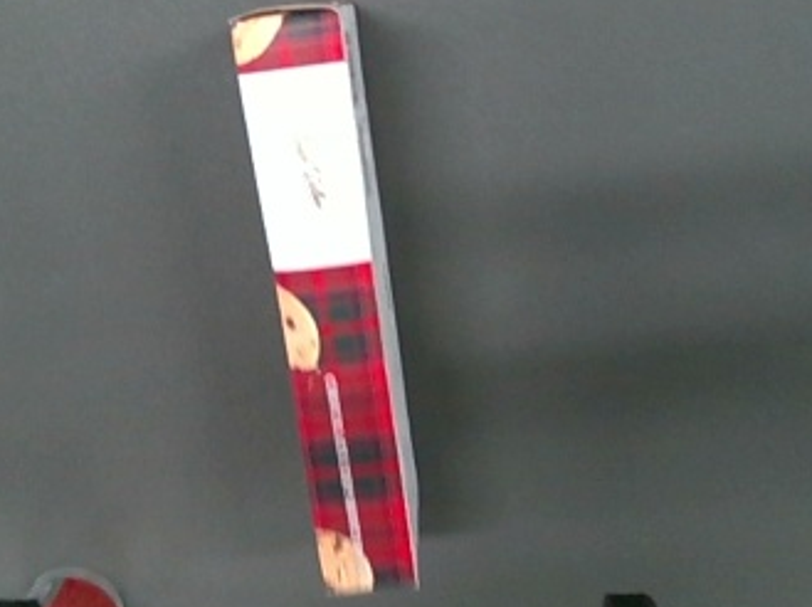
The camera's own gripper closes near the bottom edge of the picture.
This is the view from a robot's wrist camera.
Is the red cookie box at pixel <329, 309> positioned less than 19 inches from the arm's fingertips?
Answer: Yes.
